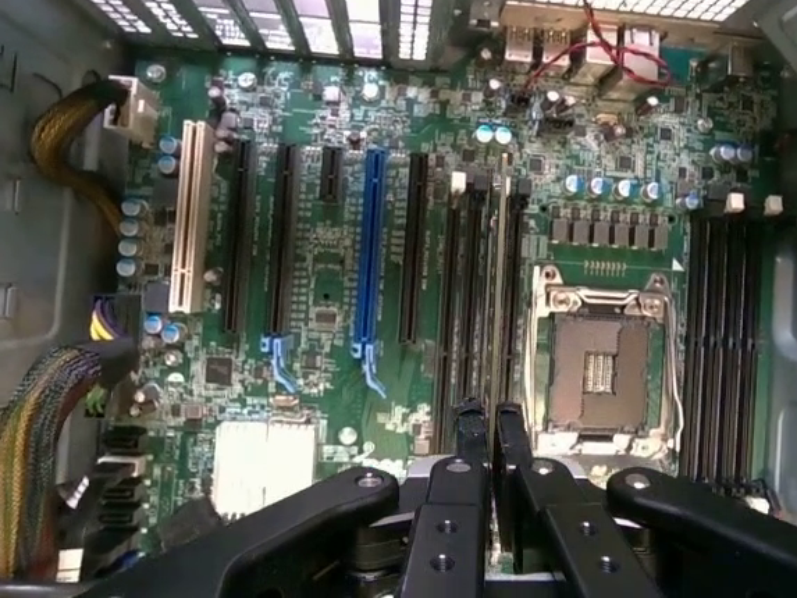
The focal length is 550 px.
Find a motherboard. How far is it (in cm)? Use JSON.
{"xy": [359, 249], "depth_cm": 26.2}
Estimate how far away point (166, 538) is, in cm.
19.6
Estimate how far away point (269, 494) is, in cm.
24.6
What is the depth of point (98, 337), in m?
0.218
